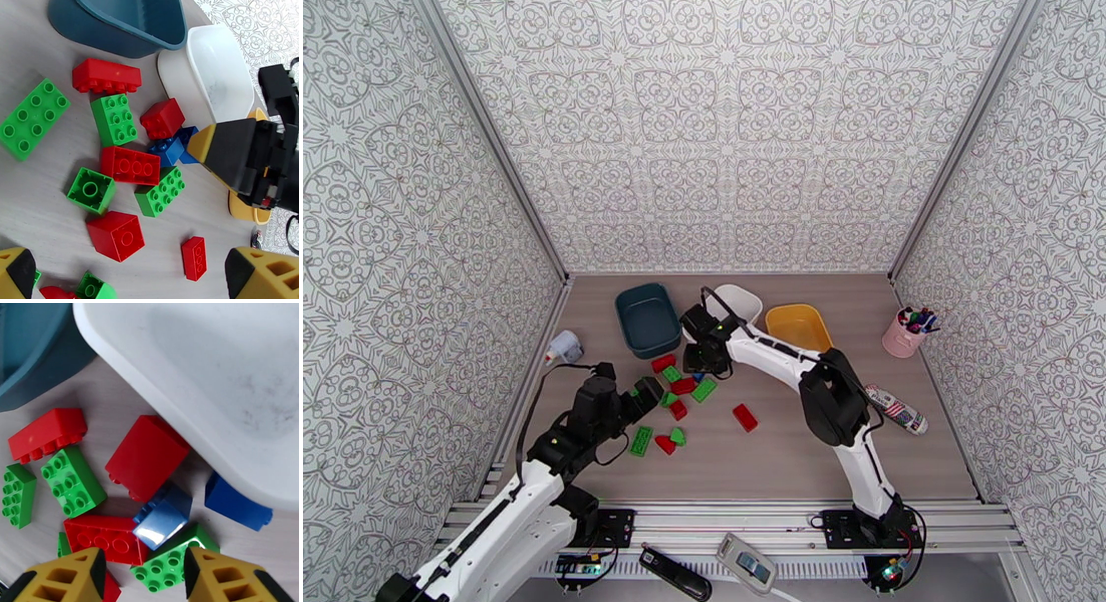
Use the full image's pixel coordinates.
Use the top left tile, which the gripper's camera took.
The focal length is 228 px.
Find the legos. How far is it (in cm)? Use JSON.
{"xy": [131, 165], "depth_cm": 22.4}
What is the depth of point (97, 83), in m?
0.20
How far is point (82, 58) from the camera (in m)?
0.22
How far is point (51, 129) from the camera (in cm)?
19.2
